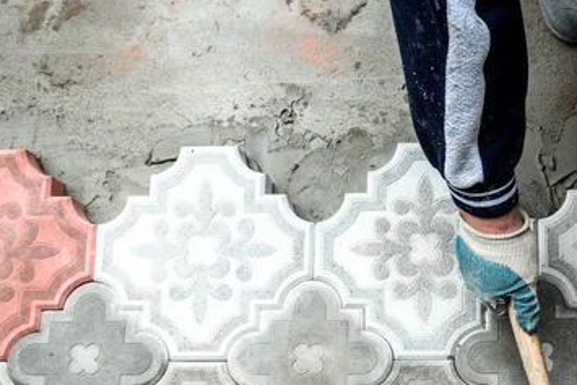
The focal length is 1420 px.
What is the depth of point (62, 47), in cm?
190.6
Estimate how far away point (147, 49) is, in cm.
189.8
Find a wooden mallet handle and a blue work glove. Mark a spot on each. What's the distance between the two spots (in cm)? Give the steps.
Wooden mallet handle: pixel (537, 379), depth ≈ 169.7 cm
Blue work glove: pixel (501, 268), depth ≈ 166.4 cm
Offset in the image plane ≈ 13.9 cm
Depth offset = 169.7 - 166.4 = 3.3 cm
Distance = √(offset in the image plane² + depth offset²) = √(13.9² + 3.3²) = 14.3 cm
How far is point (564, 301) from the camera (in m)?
1.78
